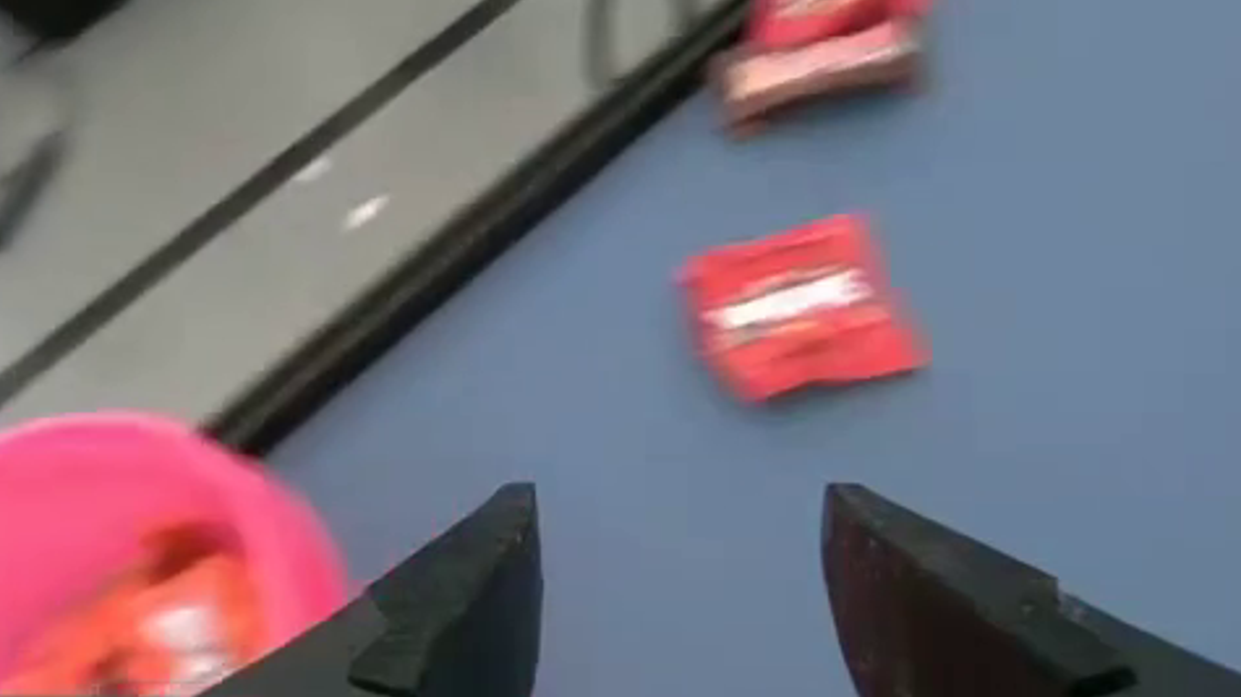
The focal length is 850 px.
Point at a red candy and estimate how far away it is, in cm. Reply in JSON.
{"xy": [798, 317], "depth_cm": 32.3}
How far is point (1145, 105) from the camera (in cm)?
35.6
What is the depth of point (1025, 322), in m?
0.319
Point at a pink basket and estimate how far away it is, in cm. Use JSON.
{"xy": [3, 536], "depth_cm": 24.4}
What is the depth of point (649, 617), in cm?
29.2
